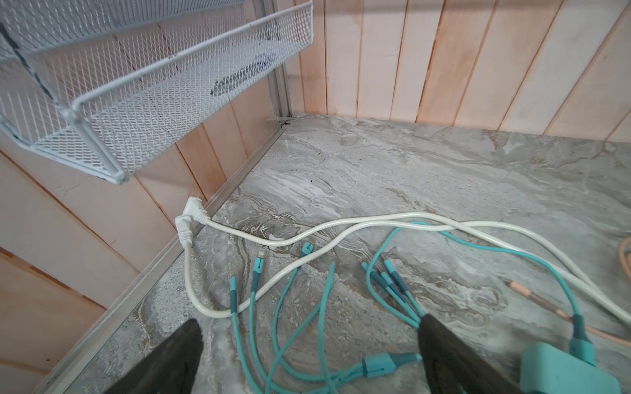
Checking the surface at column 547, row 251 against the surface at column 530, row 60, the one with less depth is the surface at column 547, row 251.
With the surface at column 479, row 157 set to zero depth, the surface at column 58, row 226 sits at -11 cm.
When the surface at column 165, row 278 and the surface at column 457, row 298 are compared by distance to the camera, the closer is the surface at column 457, row 298.
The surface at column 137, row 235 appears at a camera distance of 29 cm.
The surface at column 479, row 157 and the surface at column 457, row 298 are 22 cm apart.
